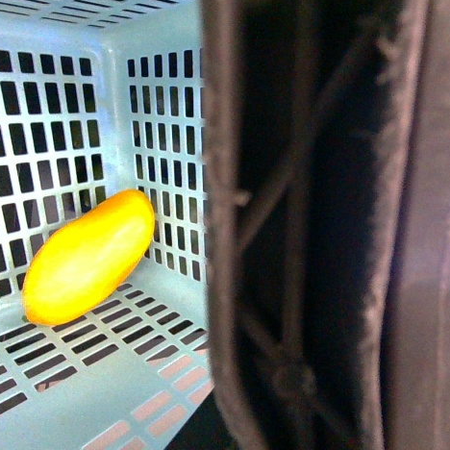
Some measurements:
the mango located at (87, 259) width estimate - 61 millimetres
